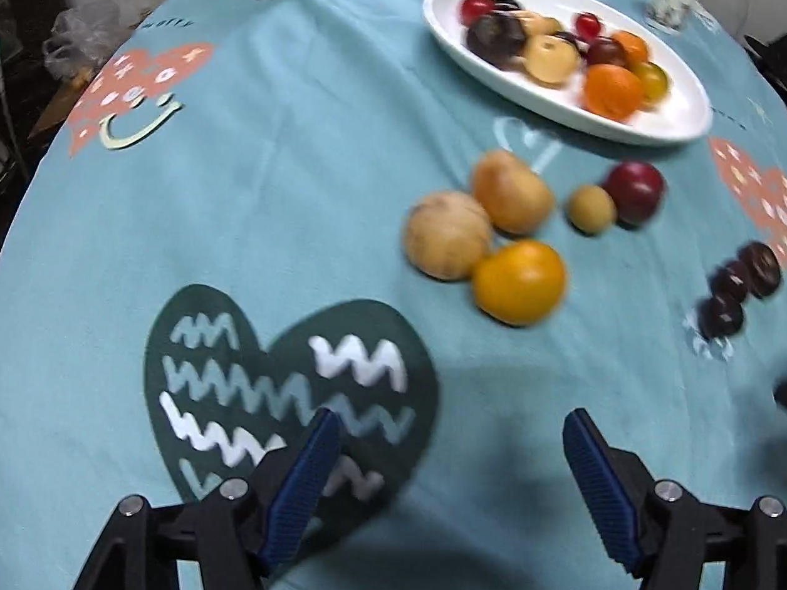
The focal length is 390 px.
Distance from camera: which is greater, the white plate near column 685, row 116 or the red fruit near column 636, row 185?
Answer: white plate
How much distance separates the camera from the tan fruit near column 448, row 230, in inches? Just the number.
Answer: 6.3
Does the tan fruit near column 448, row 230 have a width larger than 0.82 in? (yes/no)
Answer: yes
